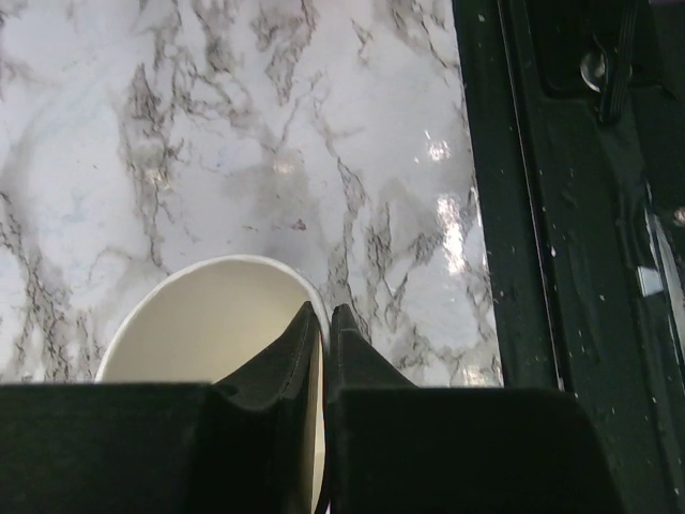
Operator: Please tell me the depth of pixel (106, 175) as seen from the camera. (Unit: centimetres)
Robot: I'd say 26 centimetres.
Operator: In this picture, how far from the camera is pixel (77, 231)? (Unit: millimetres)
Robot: About 258 millimetres.
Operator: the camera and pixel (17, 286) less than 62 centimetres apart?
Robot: Yes.
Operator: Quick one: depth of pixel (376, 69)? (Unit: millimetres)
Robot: The depth is 267 millimetres.
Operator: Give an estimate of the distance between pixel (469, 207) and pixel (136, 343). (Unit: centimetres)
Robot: Just about 19 centimetres.
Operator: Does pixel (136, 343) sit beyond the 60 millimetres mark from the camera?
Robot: Yes.
